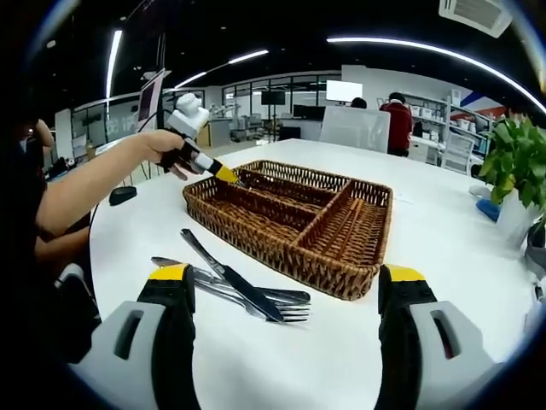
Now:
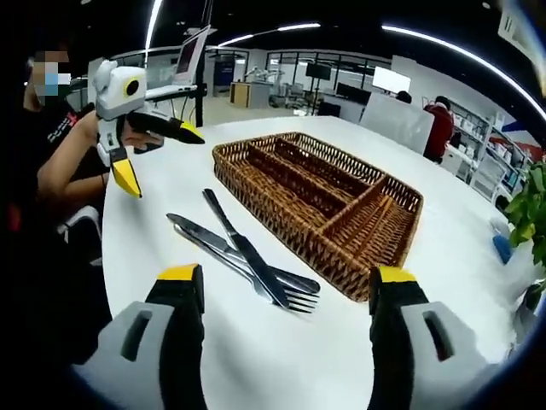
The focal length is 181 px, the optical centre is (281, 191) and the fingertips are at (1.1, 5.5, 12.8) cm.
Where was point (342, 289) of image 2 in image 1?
[332, 293]
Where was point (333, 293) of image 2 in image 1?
[324, 298]
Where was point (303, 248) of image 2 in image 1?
[284, 264]
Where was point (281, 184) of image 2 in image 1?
[253, 212]
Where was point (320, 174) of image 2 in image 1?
[288, 195]
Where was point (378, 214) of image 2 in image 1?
[351, 217]
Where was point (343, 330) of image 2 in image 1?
[343, 329]
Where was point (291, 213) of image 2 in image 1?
[264, 234]
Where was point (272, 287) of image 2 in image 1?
[263, 305]
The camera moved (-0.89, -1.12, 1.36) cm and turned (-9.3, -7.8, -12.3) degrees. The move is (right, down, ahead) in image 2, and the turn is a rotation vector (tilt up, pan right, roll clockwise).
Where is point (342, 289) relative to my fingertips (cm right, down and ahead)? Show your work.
Match in image 1: (332, 293)
Lens distortion: significant, but it mostly cancels in the depth
With the camera's turn undone = (332, 293) rotated by (9.3, 7.8, 12.3) degrees = (335, 271)
Parallax in y = 271 - 289 = -18 px
Pixels from centre = 271 - 191 = 80 px
Depth = (focal length * move down - pixels from centre * move ahead) / parallax = (181 * (-1.12) - 80 * 1.36) / (-18) = (-202.72 - 108.8) / (-18) = -311.52 / (-18) = 17.3 cm
Right of the camera ≈ 6.8 cm
Down from the camera ≈ 11.1 cm
From the fingertips = (right, down, depth) - fingertips = (6.8, 11.1, 17.3) - (1.1, 5.5, 12.8) = (5.7, 5.6, 4.5) cm
Between the fingers? no
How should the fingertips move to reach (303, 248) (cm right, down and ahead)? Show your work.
Match in image 1: (284, 264)
Lens distortion: too large to triangulate
Estimated depth ≈ 19.8 cm
Right of the camera ≈ 2.4 cm
Down from the camera ≈ 6.5 cm
From the fingertips = (right, down, depth) - fingertips = (2.4, 6.5, 19.8) - (1.1, 5.5, 12.8) = (1.3, 1.0, 7.0) cm
Between the fingers? no
